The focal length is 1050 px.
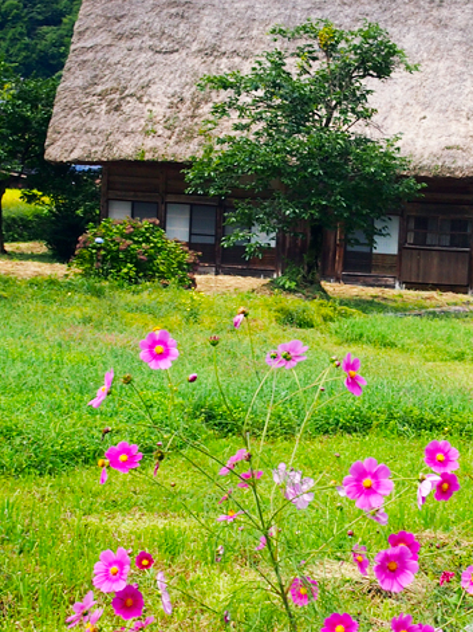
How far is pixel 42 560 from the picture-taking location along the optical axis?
4025 mm

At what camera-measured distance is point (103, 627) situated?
3.44 metres

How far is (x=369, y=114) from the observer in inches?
665

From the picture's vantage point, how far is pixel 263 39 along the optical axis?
69.4ft

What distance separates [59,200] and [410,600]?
19.2m

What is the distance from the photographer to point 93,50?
22.2 m

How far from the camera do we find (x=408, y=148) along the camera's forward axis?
19277 mm

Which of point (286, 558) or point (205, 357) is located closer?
point (286, 558)

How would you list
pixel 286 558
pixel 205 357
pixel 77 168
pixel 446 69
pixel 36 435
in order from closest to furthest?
pixel 286 558 < pixel 36 435 < pixel 205 357 < pixel 446 69 < pixel 77 168

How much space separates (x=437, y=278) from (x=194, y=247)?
16.3ft

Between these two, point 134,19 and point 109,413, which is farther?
point 134,19

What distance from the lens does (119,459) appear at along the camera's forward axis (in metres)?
1.78

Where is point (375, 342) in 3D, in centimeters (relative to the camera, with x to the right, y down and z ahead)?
(155, 30, 1159)

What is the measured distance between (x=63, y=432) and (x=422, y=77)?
51.7 ft

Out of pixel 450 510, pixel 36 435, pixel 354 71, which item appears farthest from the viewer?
pixel 354 71

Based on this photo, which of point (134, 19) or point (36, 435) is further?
point (134, 19)

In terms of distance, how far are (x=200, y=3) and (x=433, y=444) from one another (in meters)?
21.3

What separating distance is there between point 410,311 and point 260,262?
5611 mm

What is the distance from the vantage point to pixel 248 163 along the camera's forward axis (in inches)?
637

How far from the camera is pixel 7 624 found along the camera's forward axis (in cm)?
349

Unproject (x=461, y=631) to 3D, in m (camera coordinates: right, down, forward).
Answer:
(0.49, 0.69, 2.25)

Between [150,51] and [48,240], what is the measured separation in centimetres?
460

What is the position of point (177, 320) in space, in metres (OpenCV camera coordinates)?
(-0.63, 0.05, 11.36)
